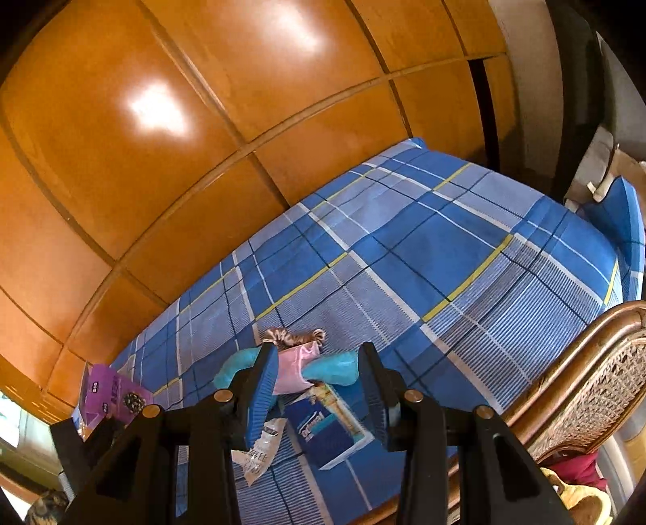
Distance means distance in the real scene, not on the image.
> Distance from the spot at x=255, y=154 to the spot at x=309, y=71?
21.4 cm
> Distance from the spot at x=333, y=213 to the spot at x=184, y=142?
31.8 cm
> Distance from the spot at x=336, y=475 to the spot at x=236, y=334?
24.4 cm
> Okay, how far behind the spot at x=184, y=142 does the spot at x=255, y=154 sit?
7.4 cm
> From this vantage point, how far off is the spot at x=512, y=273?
21.0 cm
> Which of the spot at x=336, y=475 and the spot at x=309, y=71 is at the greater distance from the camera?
the spot at x=309, y=71
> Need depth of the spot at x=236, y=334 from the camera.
35.1 cm
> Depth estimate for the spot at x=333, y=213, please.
42.3 cm
